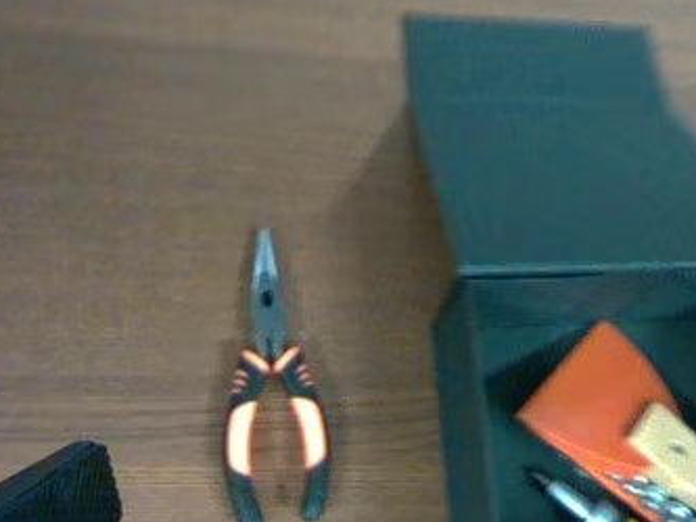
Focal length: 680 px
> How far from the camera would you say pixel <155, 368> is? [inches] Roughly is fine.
~15 inches
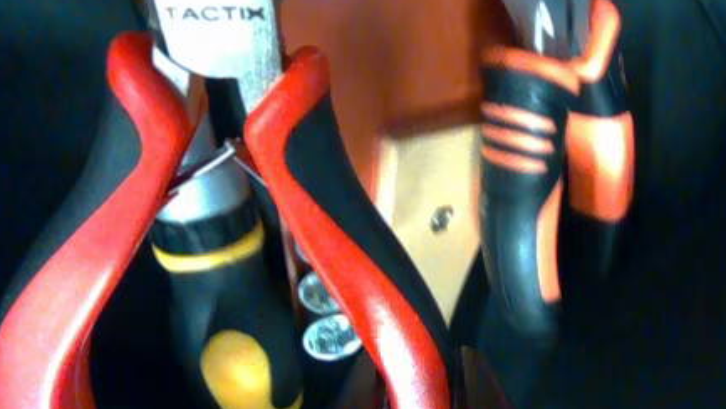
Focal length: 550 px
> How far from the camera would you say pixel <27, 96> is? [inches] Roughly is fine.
~5 inches
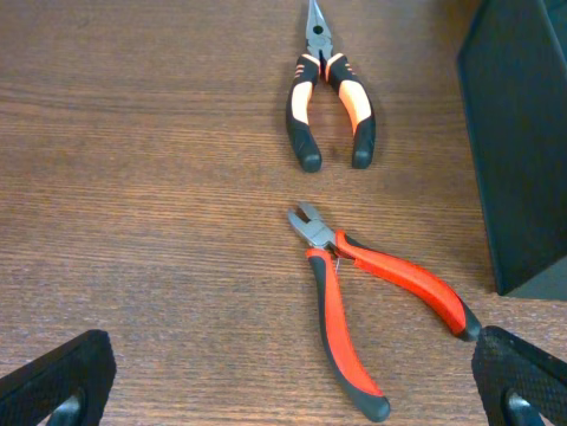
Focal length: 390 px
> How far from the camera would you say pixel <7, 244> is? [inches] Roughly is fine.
~9 inches
